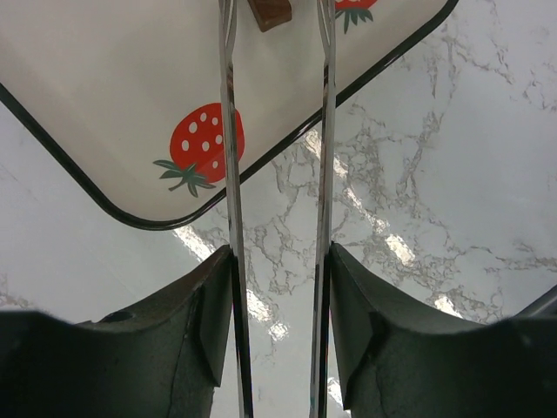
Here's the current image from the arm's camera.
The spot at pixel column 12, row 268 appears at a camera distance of 22.6 centimetres.
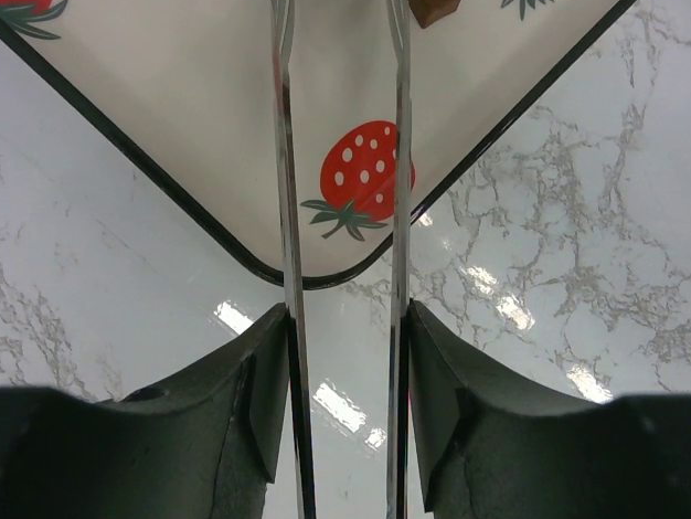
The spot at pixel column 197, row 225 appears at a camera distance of 21.7 centimetres.
